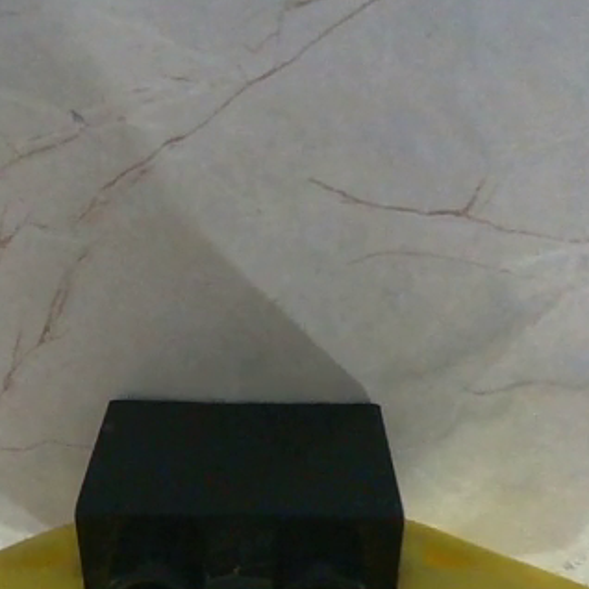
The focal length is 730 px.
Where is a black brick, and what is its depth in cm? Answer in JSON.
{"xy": [241, 556], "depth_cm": 7.0}
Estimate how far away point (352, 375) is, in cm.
8.4
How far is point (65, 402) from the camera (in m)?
0.09
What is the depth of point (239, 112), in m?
0.07
